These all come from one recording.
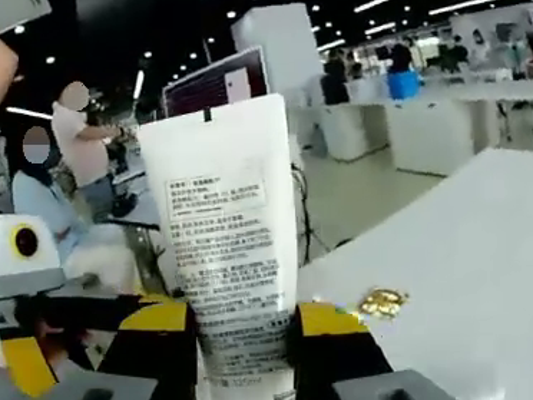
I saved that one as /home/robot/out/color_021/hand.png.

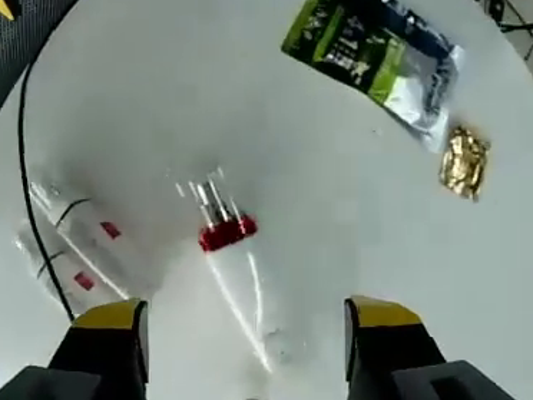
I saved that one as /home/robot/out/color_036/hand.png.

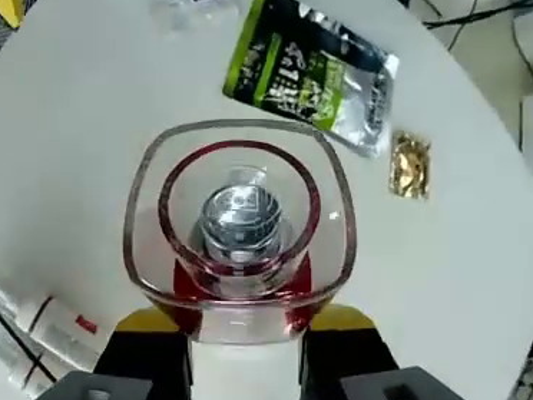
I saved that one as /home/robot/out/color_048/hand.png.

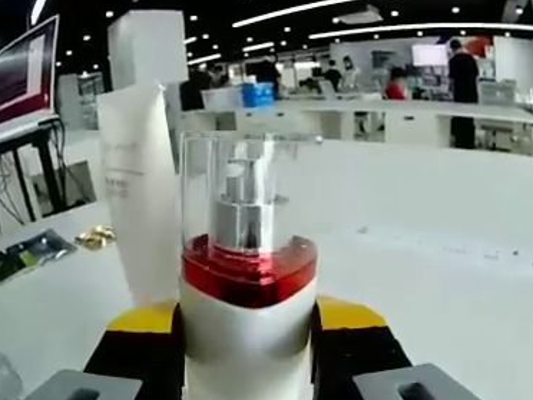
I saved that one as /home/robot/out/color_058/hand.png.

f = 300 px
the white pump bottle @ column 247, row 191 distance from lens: 3.0 inches
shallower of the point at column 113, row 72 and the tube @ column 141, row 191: The tube @ column 141, row 191
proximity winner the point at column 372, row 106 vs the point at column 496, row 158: The point at column 496, row 158
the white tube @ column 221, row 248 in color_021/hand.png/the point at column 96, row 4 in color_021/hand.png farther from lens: The point at column 96, row 4 in color_021/hand.png
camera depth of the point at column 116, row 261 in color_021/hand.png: 58.2 inches
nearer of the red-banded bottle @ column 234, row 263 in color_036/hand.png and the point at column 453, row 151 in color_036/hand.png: The red-banded bottle @ column 234, row 263 in color_036/hand.png
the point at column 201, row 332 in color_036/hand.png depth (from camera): 8.9 inches
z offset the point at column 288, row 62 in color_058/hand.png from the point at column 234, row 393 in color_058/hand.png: 203.2 inches
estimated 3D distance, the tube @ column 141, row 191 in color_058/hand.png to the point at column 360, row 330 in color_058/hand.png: 3.9 inches
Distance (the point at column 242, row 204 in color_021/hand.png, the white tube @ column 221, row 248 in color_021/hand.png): 0.6 inches
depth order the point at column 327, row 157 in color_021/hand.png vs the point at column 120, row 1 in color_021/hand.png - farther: The point at column 327, row 157 in color_021/hand.png
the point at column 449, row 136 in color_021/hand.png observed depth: 89.8 inches
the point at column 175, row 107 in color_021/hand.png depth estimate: 29.4 inches
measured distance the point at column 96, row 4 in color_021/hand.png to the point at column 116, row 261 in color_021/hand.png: 50.8 inches
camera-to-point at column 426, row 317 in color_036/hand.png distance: 9.9 inches
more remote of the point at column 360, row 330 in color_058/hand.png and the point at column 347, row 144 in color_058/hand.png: The point at column 347, row 144 in color_058/hand.png
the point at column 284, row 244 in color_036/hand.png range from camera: 8.9 inches
